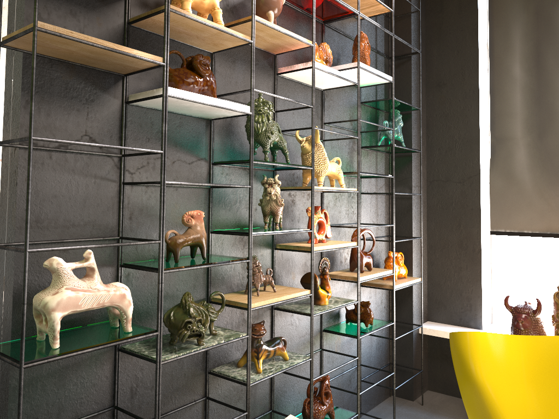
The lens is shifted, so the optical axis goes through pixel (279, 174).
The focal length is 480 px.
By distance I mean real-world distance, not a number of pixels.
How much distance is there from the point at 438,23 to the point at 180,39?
2.68m

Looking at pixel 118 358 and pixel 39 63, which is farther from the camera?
pixel 118 358

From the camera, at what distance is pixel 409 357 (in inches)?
149

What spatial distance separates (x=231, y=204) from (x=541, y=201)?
2.40 meters

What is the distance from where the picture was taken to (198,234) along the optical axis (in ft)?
6.78

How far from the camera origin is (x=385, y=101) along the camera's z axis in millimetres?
3522

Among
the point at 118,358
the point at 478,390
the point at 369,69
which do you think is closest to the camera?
the point at 118,358

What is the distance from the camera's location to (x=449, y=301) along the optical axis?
12.8 ft

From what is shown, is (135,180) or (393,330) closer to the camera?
(135,180)

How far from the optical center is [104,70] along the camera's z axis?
76.0 inches

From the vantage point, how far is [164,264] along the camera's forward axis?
1931 millimetres

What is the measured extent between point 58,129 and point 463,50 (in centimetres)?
328

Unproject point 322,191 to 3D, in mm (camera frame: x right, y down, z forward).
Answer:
(279, 112, 3142)

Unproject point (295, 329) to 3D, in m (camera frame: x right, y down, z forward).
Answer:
(0.09, 0.93, 2.89)

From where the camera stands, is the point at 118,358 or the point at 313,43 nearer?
the point at 118,358

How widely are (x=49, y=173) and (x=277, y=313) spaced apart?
153 centimetres

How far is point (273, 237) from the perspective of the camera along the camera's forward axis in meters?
2.74

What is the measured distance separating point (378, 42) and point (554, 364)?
8.35 feet

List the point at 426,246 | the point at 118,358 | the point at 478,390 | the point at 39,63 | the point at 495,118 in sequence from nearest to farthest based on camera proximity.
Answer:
the point at 39,63
the point at 118,358
the point at 478,390
the point at 495,118
the point at 426,246

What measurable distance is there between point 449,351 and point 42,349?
10.8 ft

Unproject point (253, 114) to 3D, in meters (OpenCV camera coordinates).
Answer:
(-0.12, -0.28, 2.23)

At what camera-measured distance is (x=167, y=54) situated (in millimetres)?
1852

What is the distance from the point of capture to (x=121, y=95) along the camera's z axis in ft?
6.56
